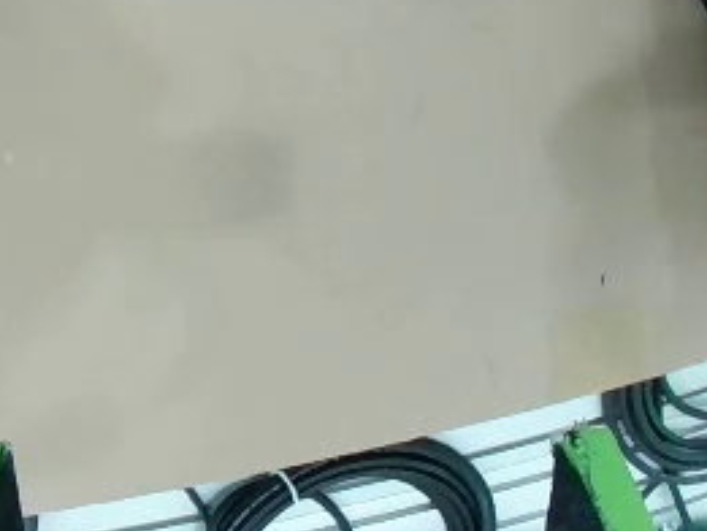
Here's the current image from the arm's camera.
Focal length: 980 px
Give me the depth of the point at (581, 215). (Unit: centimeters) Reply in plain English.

I'd estimate 36.5 cm.

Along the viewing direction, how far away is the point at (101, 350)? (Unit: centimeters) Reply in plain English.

About 33.8 cm from the camera.

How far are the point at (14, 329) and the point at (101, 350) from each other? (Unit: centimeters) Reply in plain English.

Around 3.2 cm.

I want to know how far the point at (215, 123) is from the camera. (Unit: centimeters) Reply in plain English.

31.7 cm from the camera.

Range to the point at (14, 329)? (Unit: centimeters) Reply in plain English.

32.7 cm from the camera.

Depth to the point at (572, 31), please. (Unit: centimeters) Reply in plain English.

Depth: 33.6 cm.

